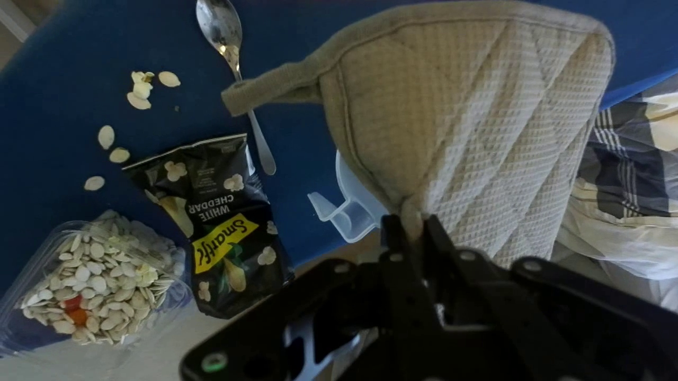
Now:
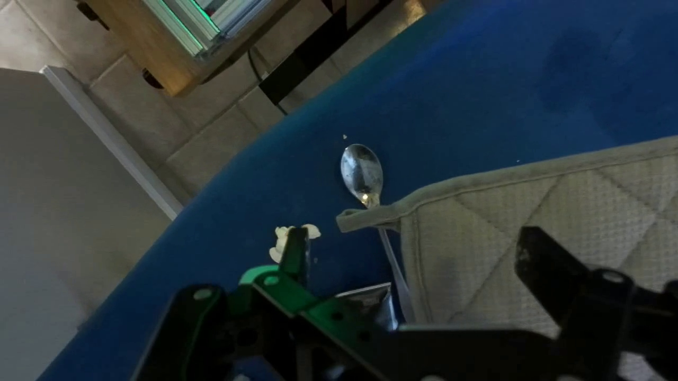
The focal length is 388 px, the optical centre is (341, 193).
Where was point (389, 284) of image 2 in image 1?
[245, 135]
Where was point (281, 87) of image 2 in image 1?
out of view
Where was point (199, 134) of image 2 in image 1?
out of view
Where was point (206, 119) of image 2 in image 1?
out of view
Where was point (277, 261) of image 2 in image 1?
[140, 108]
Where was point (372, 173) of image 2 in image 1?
[229, 23]
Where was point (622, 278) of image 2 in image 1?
on the gripper
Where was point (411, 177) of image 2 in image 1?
[270, 33]
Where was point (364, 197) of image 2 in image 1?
[222, 48]
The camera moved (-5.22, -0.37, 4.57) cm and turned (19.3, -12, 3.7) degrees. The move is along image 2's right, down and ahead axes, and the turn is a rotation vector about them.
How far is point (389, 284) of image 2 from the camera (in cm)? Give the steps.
Same point in image 1: (245, 135)
Lens distortion: small
Corrected for the turn = (245, 135) rotated by (-19.3, 12, -3.7) degrees = (329, 271)
Disparity in x = 329 - 389 = -60 px
Pixels from centre = 329 - 341 = -12 px
Depth = (focal length × move right - pixels from centre × move ahead) / disparity = (388 × (-5.22) - (-12) × 4.57) / (-60) = (-2025.36 - (-54.84)) / (-60) = -1970.52 / (-60) = 32.8 cm
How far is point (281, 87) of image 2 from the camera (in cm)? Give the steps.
Same point in image 1: out of view, so can't triangulate
Estimated depth ≈ 114.5 cm
